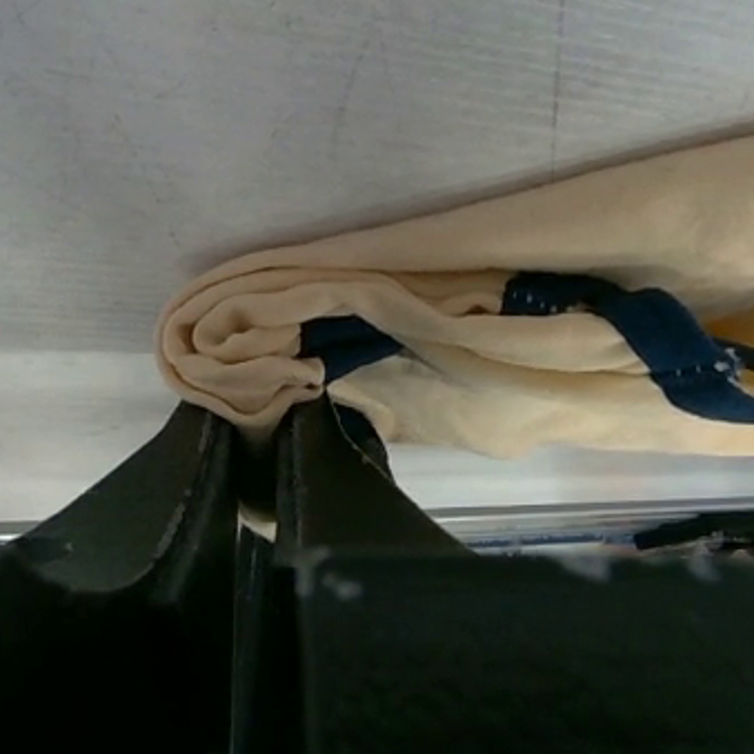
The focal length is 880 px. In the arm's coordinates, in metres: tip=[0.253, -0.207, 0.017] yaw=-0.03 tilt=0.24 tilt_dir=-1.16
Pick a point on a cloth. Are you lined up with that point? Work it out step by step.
Cloth: at (619, 299)
Where the gripper would land: (267, 334)
Gap right in the image ≈ 0.050 m
Gap up in the image ≈ 0.030 m
Image right, in the arm's axes = (cos(yaw), sin(yaw)) = (cos(-0.03), sin(-0.03)) = (1.000, -0.030)
Image up, in the arm's axes = (-sin(yaw), cos(yaw)) = (0.030, 1.000)
Move = gap right * image right + gap up * image up = 0.050 * (1.000, -0.030) + 0.030 * (0.030, 1.000) = (0.051, 0.028) m
Goal = tip + move = (0.253, -0.207) + (0.051, 0.028) = (0.304, -0.179) m
Length of the move = sqrt(0.051^2 + 0.028^2) = 0.058 m
Lined up (within 0.02 m)? 0.058 >= 0.02, so no
